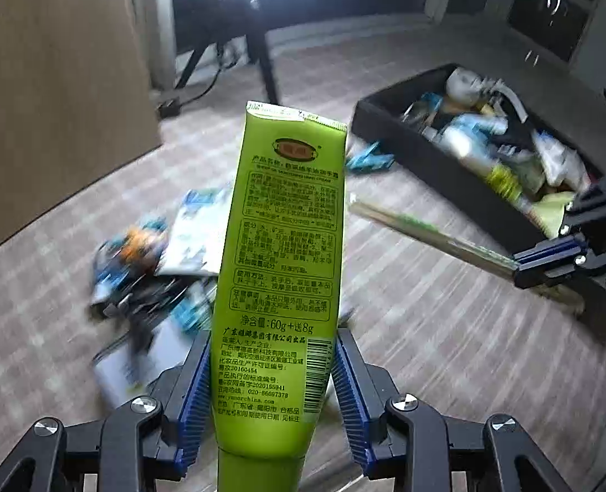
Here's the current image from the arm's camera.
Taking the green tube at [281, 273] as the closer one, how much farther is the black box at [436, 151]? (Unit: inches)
8.1 inches

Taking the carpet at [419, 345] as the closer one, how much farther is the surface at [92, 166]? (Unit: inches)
1.4 inches

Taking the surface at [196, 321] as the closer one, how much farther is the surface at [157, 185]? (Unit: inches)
3.4 inches

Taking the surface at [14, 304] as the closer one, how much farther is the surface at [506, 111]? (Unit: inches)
9.3 inches

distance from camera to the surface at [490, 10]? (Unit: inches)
45.6 inches

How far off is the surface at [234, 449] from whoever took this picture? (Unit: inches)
3.7 inches

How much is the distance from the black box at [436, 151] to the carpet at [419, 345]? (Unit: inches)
7.4 inches

